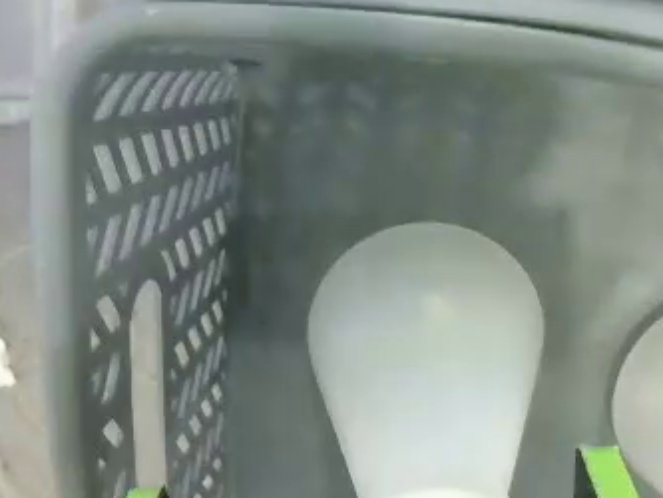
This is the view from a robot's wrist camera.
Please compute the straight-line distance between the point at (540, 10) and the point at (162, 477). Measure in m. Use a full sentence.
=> The 3D distance between the point at (540, 10) and the point at (162, 477) comes to 0.171m.
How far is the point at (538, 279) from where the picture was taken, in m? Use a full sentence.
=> The camera is separated from the point at (538, 279) by 0.254m.
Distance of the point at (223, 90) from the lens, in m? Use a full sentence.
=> In camera coordinates, the point at (223, 90) has a depth of 0.226m.
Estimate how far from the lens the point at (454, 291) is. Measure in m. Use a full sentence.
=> Seen from the camera, the point at (454, 291) lies at a depth of 0.216m.
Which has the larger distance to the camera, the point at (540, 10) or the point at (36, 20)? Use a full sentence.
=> In terms of distance to the camera, between the point at (540, 10) and the point at (36, 20) the larger belongs to the point at (36, 20).
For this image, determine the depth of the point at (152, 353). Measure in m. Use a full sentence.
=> Looking through the camera, the point at (152, 353) is about 0.195m away.
